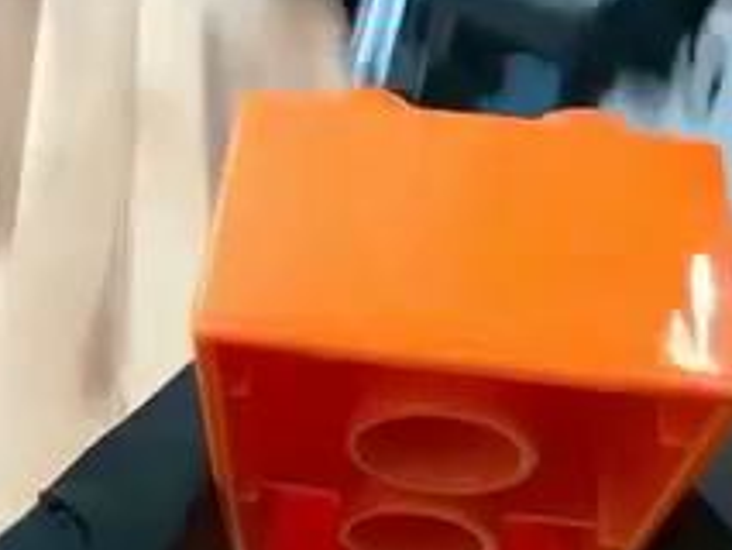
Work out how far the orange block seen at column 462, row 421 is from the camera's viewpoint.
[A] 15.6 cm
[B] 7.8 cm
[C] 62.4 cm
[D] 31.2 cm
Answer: [B]
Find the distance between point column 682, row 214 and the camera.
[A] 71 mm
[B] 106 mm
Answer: [A]
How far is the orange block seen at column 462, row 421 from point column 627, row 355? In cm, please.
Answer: 1.6 cm
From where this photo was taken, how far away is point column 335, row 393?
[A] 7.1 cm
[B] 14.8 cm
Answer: [A]
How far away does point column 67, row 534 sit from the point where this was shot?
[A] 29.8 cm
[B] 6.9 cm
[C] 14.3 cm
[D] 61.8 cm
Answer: [B]
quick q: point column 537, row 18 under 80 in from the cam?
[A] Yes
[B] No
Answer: [A]
